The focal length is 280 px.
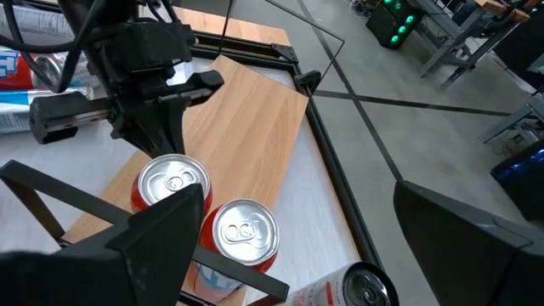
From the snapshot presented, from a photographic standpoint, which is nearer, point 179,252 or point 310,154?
point 179,252

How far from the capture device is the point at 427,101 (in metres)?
2.73

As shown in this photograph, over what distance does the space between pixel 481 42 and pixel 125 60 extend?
13.721ft

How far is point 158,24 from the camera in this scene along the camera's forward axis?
0.744ft

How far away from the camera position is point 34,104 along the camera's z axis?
0.21 meters

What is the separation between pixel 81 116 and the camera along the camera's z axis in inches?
8.92

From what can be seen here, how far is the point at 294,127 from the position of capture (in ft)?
1.60

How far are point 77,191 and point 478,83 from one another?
14.516ft

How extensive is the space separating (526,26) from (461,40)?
1197 mm

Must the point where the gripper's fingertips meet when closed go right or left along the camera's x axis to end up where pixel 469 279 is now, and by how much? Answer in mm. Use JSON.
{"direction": "right", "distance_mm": 43}

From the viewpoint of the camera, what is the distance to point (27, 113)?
1.119 ft

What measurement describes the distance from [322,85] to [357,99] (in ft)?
1.08

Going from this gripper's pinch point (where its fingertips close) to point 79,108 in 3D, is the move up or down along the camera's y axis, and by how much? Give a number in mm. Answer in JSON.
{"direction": "up", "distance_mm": 55}

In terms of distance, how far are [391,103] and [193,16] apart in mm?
2237

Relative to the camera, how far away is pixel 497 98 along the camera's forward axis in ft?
11.23

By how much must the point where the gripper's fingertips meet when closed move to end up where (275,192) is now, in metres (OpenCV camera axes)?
(-0.004, 0.039, 0.289)

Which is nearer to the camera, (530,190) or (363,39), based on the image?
(530,190)

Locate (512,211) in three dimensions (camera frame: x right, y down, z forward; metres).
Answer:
(1.903, 0.461, 2.155)

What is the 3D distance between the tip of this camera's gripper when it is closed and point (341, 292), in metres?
0.17

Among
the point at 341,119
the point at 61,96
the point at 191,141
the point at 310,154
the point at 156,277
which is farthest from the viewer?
the point at 341,119

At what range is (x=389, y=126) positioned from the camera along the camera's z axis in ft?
7.44

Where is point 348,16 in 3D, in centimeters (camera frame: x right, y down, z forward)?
(95.3, -167.3, 336.1)

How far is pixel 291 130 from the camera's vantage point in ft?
1.58

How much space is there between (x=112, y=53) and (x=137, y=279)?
22.9 centimetres

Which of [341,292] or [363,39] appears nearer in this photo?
[341,292]

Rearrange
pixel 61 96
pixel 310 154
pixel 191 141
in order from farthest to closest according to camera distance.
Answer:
pixel 310 154
pixel 191 141
pixel 61 96

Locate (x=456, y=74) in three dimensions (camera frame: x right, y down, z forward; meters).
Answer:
(2.197, -0.930, 3.231)
